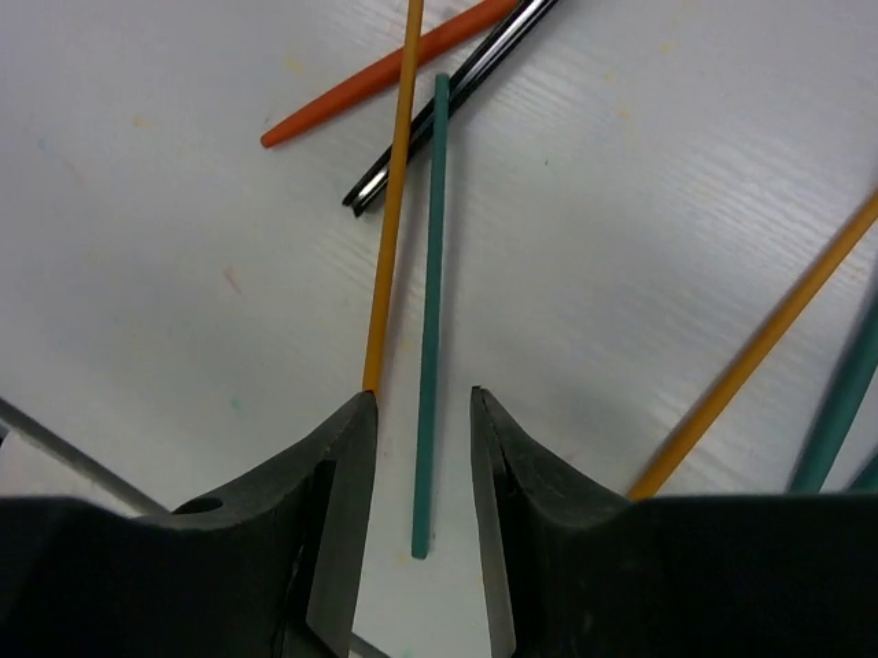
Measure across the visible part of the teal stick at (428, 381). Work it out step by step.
Physical span: about 18.9 cm
Endpoints: (419, 558), (444, 74)
Apparent span = sqrt((444 - 419)^2 + (558 - 74)^2) = 485 px
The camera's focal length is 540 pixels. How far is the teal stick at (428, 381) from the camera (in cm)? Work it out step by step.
Distance = focal length * physical span / apparent span = 540 * 18.9 / 485 = 21.0 cm
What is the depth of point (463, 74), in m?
0.174
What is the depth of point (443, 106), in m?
0.175
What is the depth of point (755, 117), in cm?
16.4
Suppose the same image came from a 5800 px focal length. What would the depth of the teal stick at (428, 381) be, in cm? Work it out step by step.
Distance = focal length * physical span / apparent span = 5800 * 18.9 / 485 = 226.0 cm
